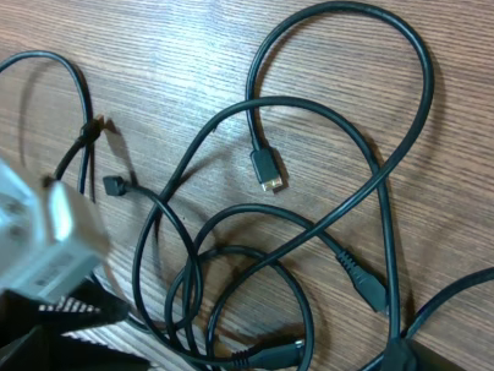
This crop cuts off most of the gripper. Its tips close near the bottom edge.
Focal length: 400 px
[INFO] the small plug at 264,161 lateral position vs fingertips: 3 cm right
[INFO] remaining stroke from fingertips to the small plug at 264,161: 17 cm
